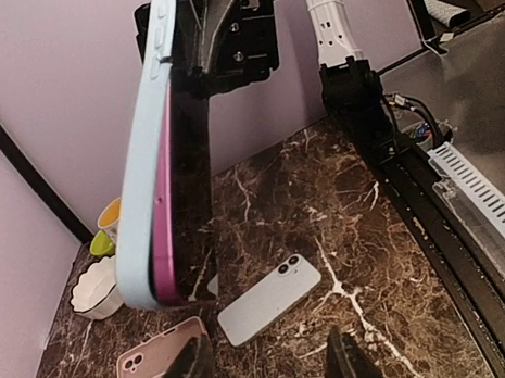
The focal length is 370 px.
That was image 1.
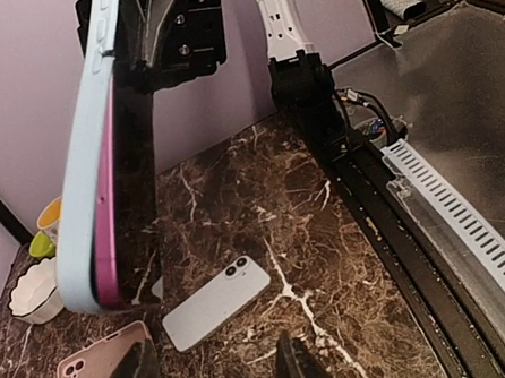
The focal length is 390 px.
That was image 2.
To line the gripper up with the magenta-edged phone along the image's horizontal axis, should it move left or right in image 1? Left
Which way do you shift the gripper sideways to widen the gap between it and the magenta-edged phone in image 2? Right
